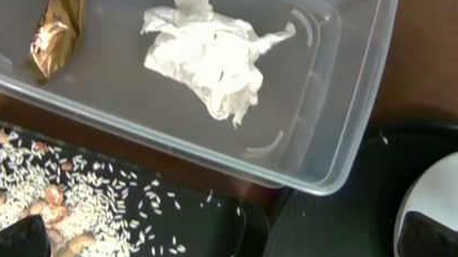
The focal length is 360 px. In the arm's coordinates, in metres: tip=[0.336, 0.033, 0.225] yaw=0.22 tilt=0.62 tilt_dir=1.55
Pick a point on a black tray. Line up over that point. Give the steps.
Black tray: at (220, 227)
Spot straight below the gripper: (180, 179)
Offset right in the image ≈ 0.037 m
Offset up in the image ≈ -0.042 m
Image right, in the arm's axes = (cos(yaw), sin(yaw)) = (cos(0.22), sin(0.22)) = (0.976, 0.218)
Image up, in the arm's axes = (-sin(yaw), cos(yaw)) = (-0.218, 0.976)
Move = offset right · image right + offset up · image up = 0.037 · (0.976, 0.218) + (-0.042) · (-0.218, 0.976) = (0.045, -0.033) m
Goal = tip + move = (0.336, 0.033) + (0.045, -0.033) = (0.381, 0.000) m
Distance to move = √(0.045² + (-0.033)²) = 0.056 m
Lined up to begin with (within 0.02 m)? 0.056 ≥ 0.02, so no
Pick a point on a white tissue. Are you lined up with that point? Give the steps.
White tissue: at (207, 48)
Spot straight below the gripper: (180, 179)
Offset right in the image ≈ 0.016 m
Offset up in the image ≈ 0.109 m
Image right, in the arm's axes = (cos(yaw), sin(yaw)) = (cos(0.22), sin(0.22)) = (0.976, 0.218)
Image up, in the arm's axes = (-sin(yaw), cos(yaw)) = (-0.218, 0.976)
Move = offset right · image right + offset up · image up = 0.016 · (0.976, 0.218) + 0.109 · (-0.218, 0.976) = (-0.008, 0.110) m
Goal = tip + move = (0.336, 0.033) + (-0.008, 0.110) = (0.328, 0.143) m
Distance to move = √((-0.008)² + 0.110²) = 0.110 m
Lined up (within 0.02 m)? 0.110 ≥ 0.02, so no
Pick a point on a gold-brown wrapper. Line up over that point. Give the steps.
Gold-brown wrapper: at (56, 38)
Spot straight below the gripper: (180, 179)
Offset right in the image ≈ -0.105 m
Offset up in the image ≈ 0.114 m
Image right, in the arm's axes = (cos(yaw), sin(yaw)) = (cos(0.22), sin(0.22)) = (0.976, 0.218)
Image up, in the arm's axes = (-sin(yaw), cos(yaw)) = (-0.218, 0.976)
Move = offset right · image right + offset up · image up = -0.105 · (0.976, 0.218) + 0.114 · (-0.218, 0.976) = (-0.127, 0.088) m
Goal = tip + move = (0.336, 0.033) + (-0.127, 0.088) = (0.209, 0.121) m
Distance to move = √((-0.127)² + 0.088²) = 0.155 m
Lined up to begin with (within 0.02 m)? 0.155 ≥ 0.02, so no
